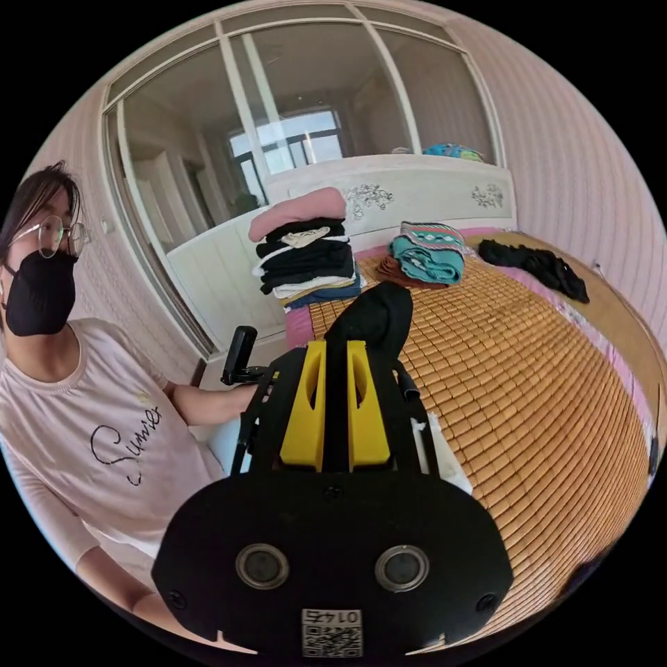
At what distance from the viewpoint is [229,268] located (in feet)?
3.787

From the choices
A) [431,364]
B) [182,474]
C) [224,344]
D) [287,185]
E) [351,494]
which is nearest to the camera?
[351,494]

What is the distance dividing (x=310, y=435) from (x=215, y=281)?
1.473 metres

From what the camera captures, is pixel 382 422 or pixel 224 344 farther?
pixel 224 344

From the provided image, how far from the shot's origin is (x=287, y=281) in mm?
642

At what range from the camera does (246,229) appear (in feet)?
3.318

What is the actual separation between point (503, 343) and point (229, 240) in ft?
4.674

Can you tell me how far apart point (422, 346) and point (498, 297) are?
394 millimetres

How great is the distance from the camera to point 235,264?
114.7 cm

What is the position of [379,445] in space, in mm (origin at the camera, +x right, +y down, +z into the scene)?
(15, 36, 61)

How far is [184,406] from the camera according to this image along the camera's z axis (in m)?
0.360

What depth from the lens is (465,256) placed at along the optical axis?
795 millimetres

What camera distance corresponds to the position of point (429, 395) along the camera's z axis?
365 millimetres

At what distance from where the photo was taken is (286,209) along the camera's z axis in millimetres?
520

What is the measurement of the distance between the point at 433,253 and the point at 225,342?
5.465 ft

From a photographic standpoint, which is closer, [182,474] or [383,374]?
[383,374]

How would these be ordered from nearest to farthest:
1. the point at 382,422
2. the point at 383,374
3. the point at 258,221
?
the point at 382,422
the point at 383,374
the point at 258,221

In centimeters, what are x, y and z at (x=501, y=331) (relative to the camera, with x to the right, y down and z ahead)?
(46.4, -2.5, 42.6)

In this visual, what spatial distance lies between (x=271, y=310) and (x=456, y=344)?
1302mm

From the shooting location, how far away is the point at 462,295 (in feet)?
1.886

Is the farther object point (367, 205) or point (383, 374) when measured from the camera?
point (367, 205)

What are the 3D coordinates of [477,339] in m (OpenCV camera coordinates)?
(0.372, -0.003, 0.431)

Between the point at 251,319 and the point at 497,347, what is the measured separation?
5.014 feet
